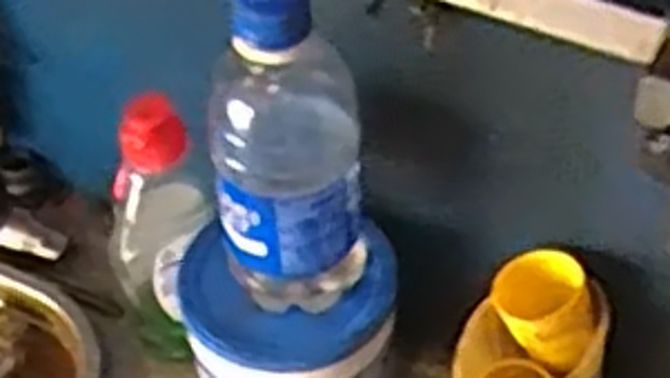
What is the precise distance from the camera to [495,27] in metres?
0.548

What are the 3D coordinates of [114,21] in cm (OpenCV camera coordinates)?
(-11.6, -8.8, 72.8)

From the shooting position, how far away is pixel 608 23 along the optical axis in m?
0.512

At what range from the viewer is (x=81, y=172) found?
0.805m

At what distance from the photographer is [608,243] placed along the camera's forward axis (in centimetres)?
61.0

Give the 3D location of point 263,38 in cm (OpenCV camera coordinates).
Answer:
(-2.7, -5.8, 53.3)

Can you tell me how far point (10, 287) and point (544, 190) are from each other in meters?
0.315

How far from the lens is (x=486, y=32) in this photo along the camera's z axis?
1.814 feet

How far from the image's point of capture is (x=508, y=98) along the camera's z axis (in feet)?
1.891

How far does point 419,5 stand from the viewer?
0.552 metres

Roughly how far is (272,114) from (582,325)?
168 millimetres

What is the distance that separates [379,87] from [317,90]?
49mm

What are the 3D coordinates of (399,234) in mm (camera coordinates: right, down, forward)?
(32, 23, 684)

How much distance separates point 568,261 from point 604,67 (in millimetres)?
111

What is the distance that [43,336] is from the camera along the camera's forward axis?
29.34 inches

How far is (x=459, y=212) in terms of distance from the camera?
65.4 cm

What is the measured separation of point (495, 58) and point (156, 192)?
0.646ft
